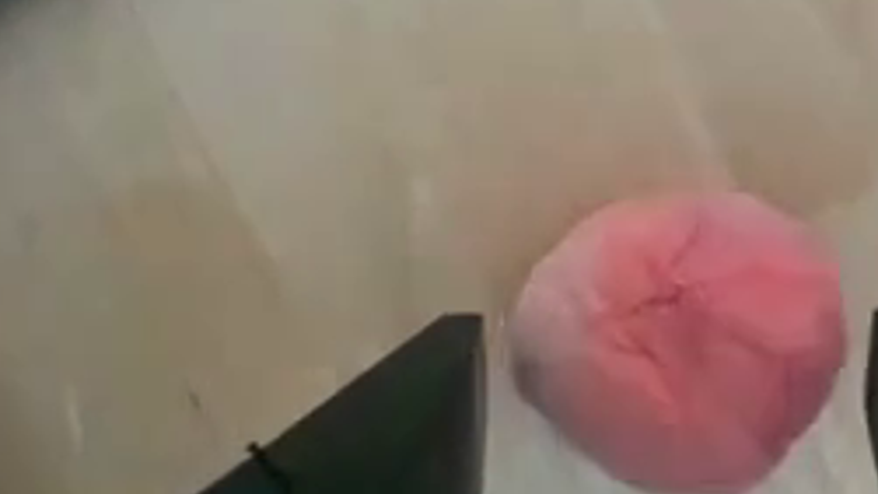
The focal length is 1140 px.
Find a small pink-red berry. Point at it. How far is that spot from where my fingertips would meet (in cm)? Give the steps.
Where the fingertips would meet: pixel (670, 358), depth ≈ 10.9 cm
Small pink-red berry: pixel (680, 341), depth ≈ 9.6 cm
Forward = object depth - fingertip depth = 9.6 - 10.9 = -1.3 cm
Right of the fingertips ≈ 0.0 cm
Down from the fingertips ≈ -0.4 cm
Total distance = √(forward² + right² + down²) = √((-1.3)² + 0.0² + (-0.4)²) = 1.4 cm
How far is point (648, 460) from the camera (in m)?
0.098
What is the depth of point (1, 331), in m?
0.110
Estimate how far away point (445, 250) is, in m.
0.117
